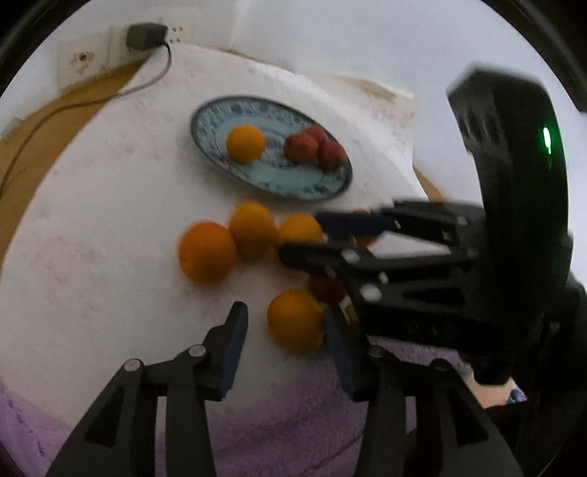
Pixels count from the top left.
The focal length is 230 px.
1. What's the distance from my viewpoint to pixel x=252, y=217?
About 131mm from the camera.
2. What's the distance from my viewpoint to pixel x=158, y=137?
About 168mm from the camera.
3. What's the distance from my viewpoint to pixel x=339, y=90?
About 374mm from the camera.
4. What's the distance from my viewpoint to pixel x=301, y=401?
About 109mm from the camera.
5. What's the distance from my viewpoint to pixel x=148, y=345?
About 99mm from the camera.
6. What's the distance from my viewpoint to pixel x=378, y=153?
About 348mm from the camera.
